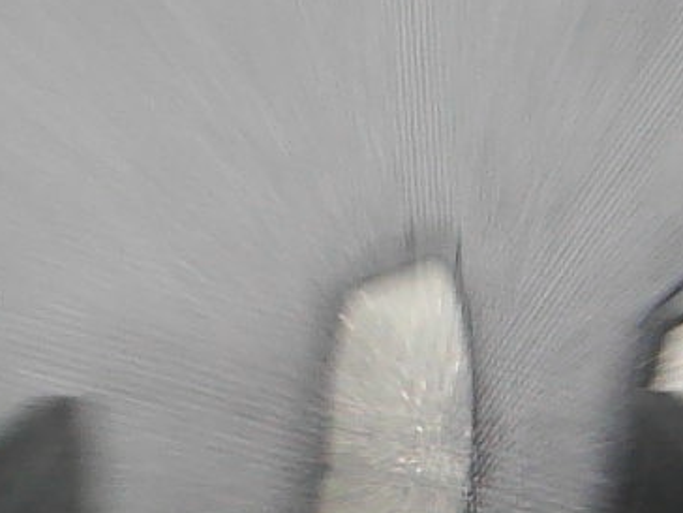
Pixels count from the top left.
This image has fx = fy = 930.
> Tell me if pixel [561, 252] is nearer to the camera than 150 mm. Answer in JSON.
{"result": false}
> Find the depth of pixel [640, 166]. Measure in millimeters. Answer in JSON.
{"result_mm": 249}
> I'd like to know the distance between pixel [563, 446] and pixel [252, 171]. Measure in millimeters. Answer in JSON.
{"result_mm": 113}
> What distance is pixel [563, 446] from the camera at? Measure in millimeters. Answer in JSON.
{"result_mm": 251}
> Depth of pixel [638, 510] from the viewer? Measure in millimeters. Answer in JSON.
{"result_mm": 232}
> I'm wondering how far pixel [355, 277] is from pixel [638, 510]. Measure in millimeters. Answer in JSON.
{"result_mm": 94}
> What depth does the camera see pixel [355, 277] at? Measure in millimeters. Answer in JSON.
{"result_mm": 256}
